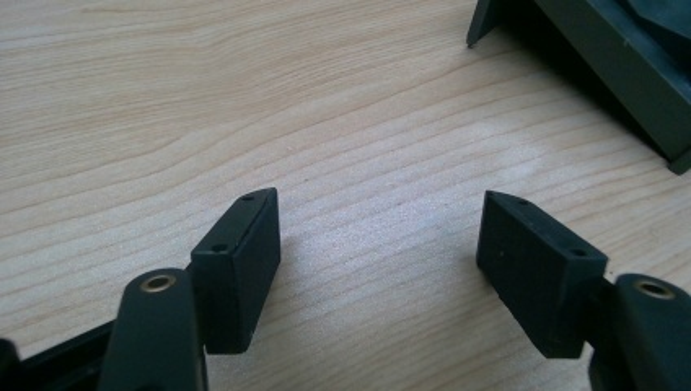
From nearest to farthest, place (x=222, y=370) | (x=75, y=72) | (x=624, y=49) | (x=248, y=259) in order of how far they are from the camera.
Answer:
1. (x=248, y=259)
2. (x=222, y=370)
3. (x=624, y=49)
4. (x=75, y=72)

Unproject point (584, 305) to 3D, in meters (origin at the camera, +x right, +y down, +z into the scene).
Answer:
(0.044, 0.020, 0.065)

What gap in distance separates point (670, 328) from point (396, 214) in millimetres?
73

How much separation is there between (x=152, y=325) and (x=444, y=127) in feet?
0.377

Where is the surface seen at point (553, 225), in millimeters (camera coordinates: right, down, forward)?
(44, 6, 74)

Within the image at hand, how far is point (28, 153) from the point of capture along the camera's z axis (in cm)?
12.8

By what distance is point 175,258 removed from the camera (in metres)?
0.109

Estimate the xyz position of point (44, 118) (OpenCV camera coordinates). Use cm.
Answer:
(-11.7, -3.0, 13.6)

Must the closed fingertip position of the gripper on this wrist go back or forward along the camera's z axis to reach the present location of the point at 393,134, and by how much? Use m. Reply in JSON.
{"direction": "forward", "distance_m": 0.020}

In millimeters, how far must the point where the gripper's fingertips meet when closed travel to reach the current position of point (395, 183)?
17

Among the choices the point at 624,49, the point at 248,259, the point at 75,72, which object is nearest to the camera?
the point at 248,259

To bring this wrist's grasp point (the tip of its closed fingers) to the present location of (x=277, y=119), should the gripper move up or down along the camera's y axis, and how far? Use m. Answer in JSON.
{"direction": "up", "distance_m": 0.037}

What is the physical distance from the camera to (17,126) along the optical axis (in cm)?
13.4

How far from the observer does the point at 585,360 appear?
0.087m

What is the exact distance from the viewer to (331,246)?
0.111 m

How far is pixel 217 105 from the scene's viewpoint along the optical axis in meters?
0.140

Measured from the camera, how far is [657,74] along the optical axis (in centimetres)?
11.3

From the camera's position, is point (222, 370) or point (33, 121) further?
point (33, 121)

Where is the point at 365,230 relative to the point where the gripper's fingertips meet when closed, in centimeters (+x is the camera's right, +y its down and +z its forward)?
(-0.3, 0.4, 0.1)

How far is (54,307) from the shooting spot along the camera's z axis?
10.1 cm

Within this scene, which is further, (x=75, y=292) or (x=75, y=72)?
(x=75, y=72)

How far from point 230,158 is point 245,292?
7.0 cm

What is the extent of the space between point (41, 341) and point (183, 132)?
0.077 metres

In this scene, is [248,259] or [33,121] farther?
[33,121]

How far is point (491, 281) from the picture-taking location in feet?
0.327

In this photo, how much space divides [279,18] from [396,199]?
0.358ft

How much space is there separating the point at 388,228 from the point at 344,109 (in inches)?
2.08
